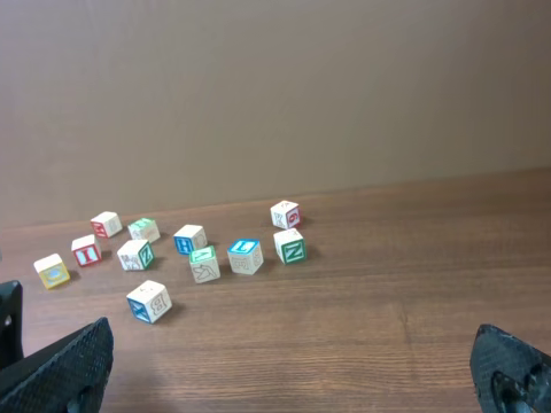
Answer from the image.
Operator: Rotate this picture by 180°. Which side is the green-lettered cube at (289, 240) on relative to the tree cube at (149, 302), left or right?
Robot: left
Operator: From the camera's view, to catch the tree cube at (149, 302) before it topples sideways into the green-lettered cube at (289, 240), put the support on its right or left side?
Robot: right
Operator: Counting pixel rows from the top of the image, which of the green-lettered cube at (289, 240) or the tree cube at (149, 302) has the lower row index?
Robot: the green-lettered cube
